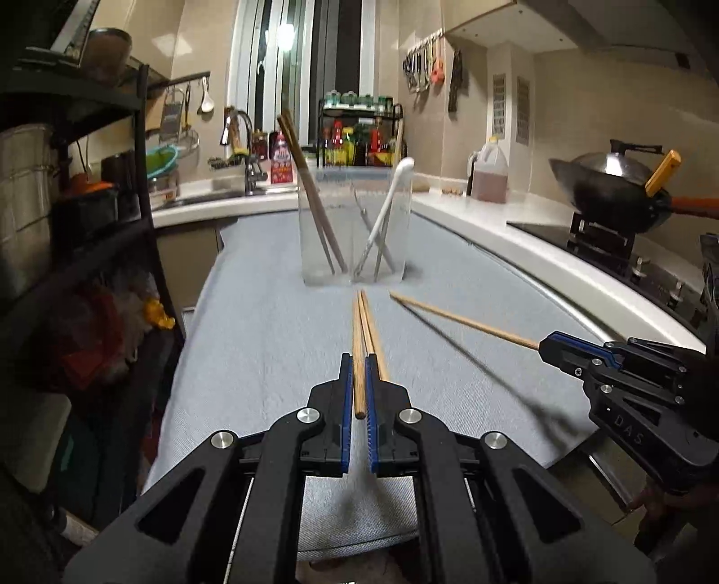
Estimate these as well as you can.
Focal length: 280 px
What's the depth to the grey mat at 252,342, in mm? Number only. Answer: 257
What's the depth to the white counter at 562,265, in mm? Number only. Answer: 330
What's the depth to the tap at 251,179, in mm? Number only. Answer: 1072
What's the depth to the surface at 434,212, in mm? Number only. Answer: 667
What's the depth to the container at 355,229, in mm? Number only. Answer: 356
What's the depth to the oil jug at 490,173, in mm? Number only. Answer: 826
